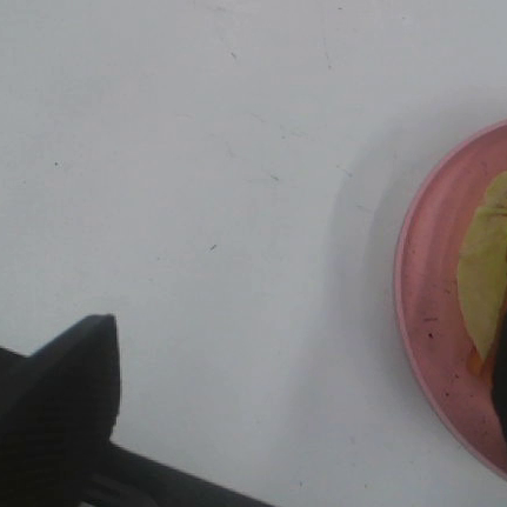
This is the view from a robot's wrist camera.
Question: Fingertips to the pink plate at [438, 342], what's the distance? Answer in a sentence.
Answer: The gap is 22.4 centimeters.

